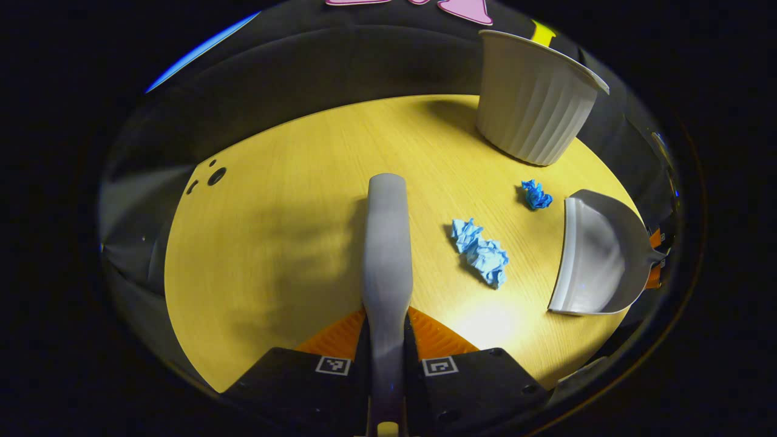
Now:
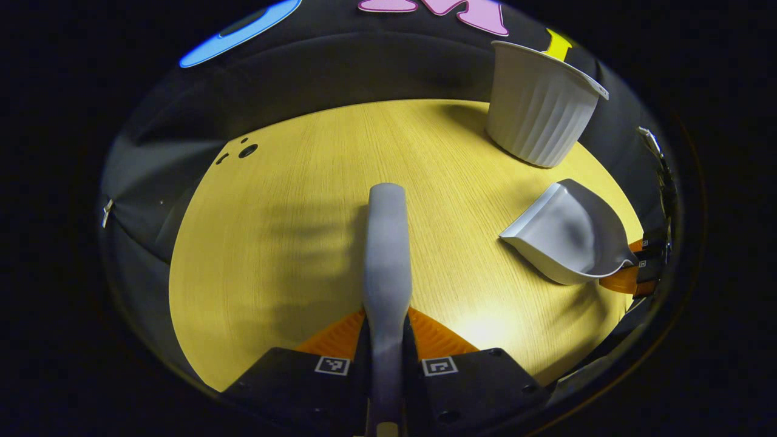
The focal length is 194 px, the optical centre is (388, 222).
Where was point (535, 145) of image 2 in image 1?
[535, 143]
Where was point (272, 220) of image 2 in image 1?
[266, 264]
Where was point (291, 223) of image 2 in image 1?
[290, 266]
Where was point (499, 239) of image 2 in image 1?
moved
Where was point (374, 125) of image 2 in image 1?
[357, 132]
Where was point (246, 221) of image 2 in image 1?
[234, 268]
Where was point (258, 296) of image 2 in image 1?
hidden
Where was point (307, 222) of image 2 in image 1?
[309, 263]
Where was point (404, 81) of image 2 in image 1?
[380, 79]
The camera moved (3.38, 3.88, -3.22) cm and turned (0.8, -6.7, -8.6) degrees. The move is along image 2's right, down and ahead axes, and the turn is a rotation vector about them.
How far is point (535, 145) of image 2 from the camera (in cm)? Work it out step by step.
In image 1: (535, 143)
Lens distortion: too large to triangulate
Estimated depth ≈ 23.0 cm
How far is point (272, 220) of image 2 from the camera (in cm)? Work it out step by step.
In image 1: (266, 264)
Lens distortion: too large to triangulate
Estimated depth ≈ 22.5 cm
